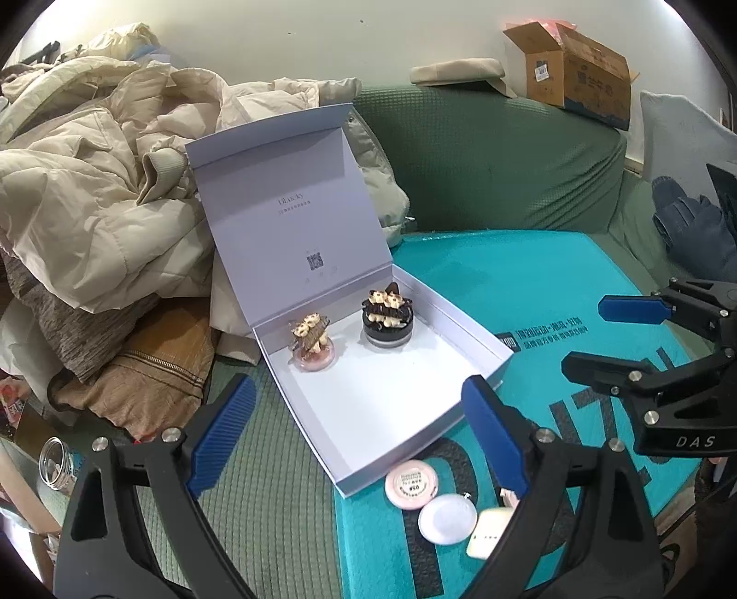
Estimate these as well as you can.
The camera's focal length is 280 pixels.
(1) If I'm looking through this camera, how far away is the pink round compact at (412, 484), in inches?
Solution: 8.3 inches
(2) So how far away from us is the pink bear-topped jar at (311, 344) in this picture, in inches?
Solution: 13.6 inches
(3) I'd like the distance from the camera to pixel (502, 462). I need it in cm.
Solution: 6.9 centimeters
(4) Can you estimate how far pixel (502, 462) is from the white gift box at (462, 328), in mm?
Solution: 274 millimeters
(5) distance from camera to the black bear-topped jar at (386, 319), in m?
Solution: 0.345 meters
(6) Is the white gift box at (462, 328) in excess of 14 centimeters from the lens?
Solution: Yep
